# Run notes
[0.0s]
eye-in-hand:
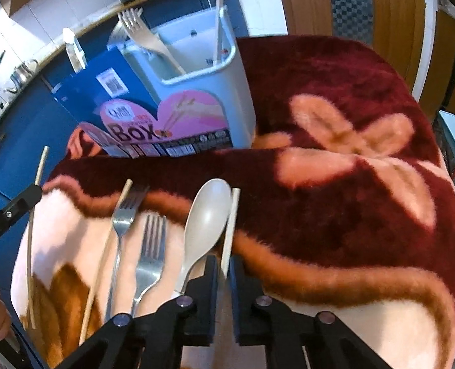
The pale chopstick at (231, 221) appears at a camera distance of 130 millimeters.
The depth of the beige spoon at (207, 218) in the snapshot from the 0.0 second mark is 133 millimeters.
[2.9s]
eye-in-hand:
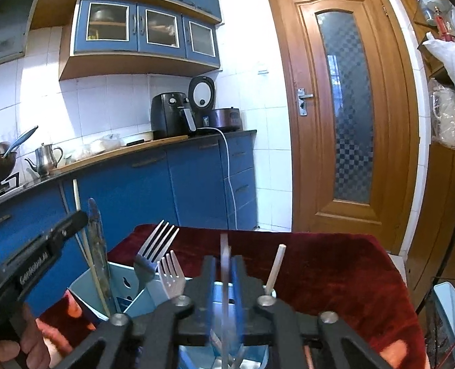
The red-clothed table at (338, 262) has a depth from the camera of 294 millimeters.
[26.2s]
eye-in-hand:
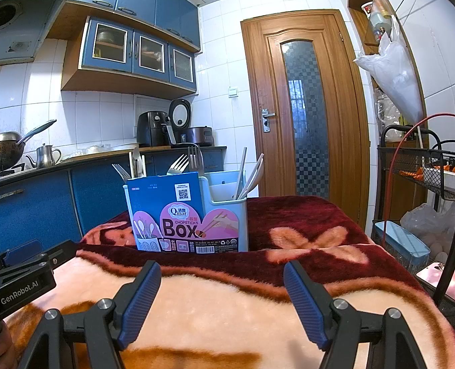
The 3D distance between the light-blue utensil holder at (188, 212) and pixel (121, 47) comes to 1306 millimeters.
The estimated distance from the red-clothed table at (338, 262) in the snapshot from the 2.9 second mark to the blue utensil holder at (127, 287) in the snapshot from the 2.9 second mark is 320 millimeters.
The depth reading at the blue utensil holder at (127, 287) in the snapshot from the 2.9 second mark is 186 millimeters.
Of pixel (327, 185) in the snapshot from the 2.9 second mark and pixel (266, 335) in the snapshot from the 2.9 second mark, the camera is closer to pixel (266, 335) in the snapshot from the 2.9 second mark.
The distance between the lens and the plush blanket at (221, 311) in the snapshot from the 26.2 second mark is 159 millimeters.
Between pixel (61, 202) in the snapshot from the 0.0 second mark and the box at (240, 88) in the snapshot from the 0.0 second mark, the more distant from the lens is pixel (61, 202) in the snapshot from the 0.0 second mark.
